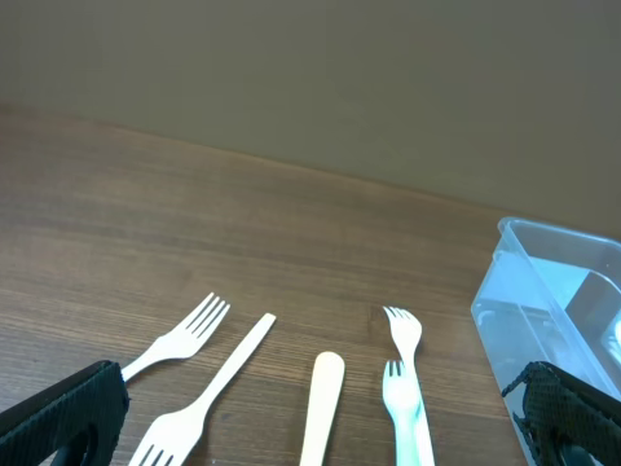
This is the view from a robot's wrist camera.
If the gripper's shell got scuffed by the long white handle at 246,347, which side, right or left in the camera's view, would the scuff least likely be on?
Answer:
right
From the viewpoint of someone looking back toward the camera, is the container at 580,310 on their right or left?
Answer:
left
